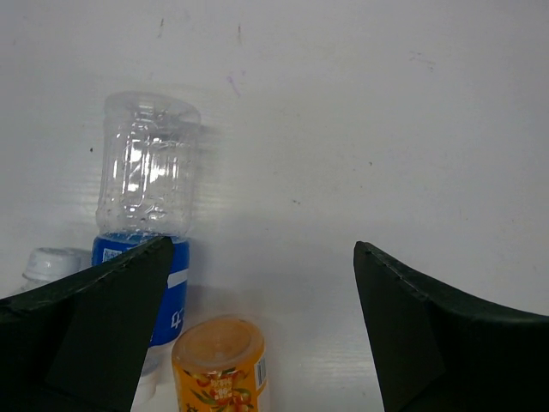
Putting the orange bottle located at (219, 365) into the spot the white cap located at (51, 262) currently occupies means moving it which way in the image, right or left? -> Left.
To start with the leftmost of the two items in the image, which should the arm pick up, the orange bottle located at (219, 365) or the white cap located at (51, 262)? -> The white cap.
